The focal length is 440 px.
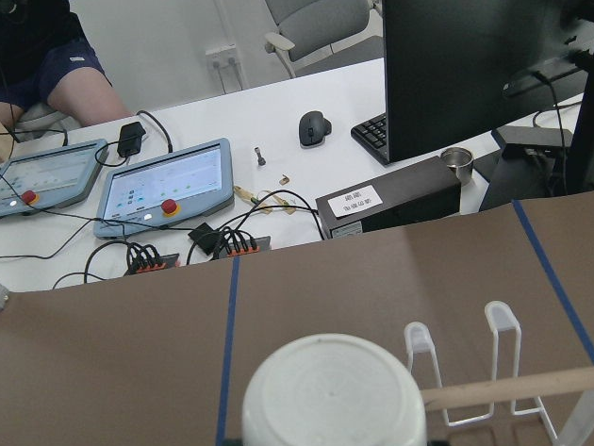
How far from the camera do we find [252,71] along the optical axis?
97.15 inches

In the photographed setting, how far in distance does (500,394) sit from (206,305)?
40.7 centimetres

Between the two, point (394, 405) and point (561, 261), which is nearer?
point (394, 405)

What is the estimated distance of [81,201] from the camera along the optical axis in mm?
1008

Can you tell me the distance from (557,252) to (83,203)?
940mm

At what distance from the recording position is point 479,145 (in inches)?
33.31

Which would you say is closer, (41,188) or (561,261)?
(561,261)

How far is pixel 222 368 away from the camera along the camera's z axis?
1.729 feet

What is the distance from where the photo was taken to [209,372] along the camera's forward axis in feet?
1.729

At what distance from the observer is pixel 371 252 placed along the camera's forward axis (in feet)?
1.959

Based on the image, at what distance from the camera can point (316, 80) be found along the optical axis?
45.40 inches

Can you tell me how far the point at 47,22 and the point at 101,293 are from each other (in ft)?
3.769

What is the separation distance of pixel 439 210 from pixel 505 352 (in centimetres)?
30.5

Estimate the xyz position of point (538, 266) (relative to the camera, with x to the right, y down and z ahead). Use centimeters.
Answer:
(29.2, 5.2, 52.6)

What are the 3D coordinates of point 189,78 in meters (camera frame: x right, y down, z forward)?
(-0.612, -0.818, 2.471)

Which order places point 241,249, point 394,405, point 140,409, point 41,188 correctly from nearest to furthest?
point 394,405 < point 140,409 < point 241,249 < point 41,188

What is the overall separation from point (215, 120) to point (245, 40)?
142.2cm

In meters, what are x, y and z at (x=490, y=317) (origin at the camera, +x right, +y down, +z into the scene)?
(0.148, 0.072, 0.333)

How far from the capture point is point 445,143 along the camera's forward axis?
2.160 ft

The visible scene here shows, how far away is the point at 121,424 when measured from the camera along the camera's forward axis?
506 mm

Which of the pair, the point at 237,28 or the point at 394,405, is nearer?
the point at 394,405

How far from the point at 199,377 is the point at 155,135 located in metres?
0.781

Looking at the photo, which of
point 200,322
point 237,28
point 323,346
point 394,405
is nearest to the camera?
point 394,405
